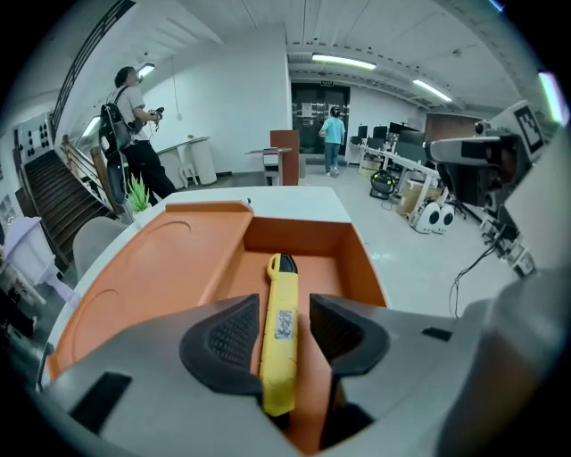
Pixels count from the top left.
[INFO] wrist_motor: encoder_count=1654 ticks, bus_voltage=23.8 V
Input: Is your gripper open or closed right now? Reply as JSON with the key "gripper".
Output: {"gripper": "open"}
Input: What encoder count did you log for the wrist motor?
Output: 1654 ticks
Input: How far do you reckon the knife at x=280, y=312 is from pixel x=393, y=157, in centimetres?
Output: 284.3 centimeters
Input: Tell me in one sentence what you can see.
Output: A gripper is over an open orange box holding a yellow tool on a white table, in a large room with two people, stairs and desks in the background.
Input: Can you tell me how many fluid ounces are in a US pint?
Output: There are 16 US fluid ounces in a US pint.
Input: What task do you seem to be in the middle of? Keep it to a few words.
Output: Handling a yellow tool in a box
